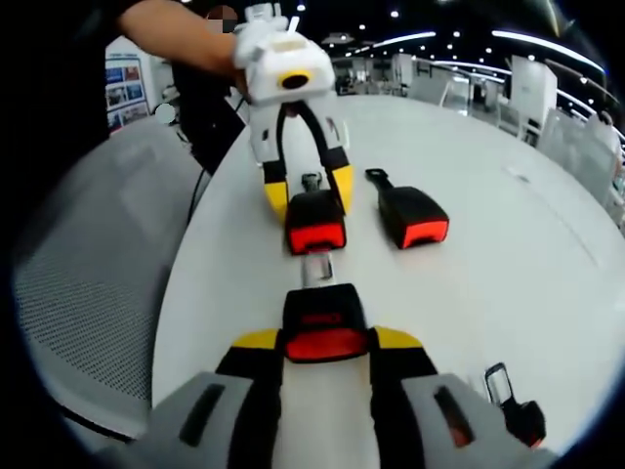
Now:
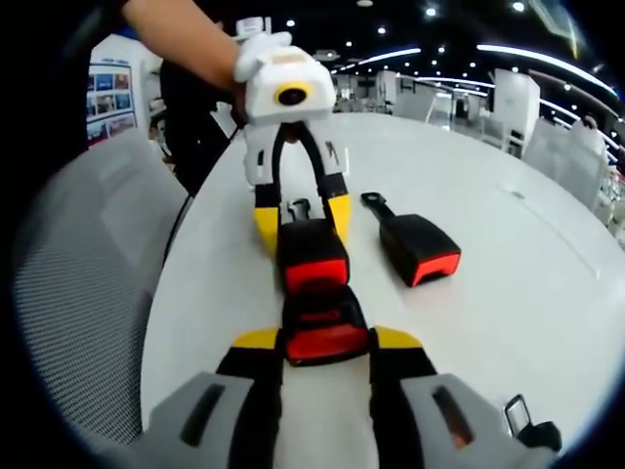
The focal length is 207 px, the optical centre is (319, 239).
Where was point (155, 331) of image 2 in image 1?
[173, 290]
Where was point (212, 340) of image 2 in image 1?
[223, 293]
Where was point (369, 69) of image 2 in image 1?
[384, 52]
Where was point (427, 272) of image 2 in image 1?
[416, 235]
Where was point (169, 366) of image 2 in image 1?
[183, 319]
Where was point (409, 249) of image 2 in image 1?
[400, 214]
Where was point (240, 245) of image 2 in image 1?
[253, 215]
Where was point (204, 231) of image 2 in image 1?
[220, 204]
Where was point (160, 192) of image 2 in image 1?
[179, 173]
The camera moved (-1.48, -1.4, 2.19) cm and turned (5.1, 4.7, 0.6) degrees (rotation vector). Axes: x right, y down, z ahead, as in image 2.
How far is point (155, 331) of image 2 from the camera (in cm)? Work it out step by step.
In image 1: (173, 290)
Lens distortion: too large to triangulate
Estimated depth ≈ 12.4 cm
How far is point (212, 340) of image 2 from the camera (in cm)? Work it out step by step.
In image 1: (223, 293)
Lens distortion: too large to triangulate
Estimated depth ≈ 12.4 cm
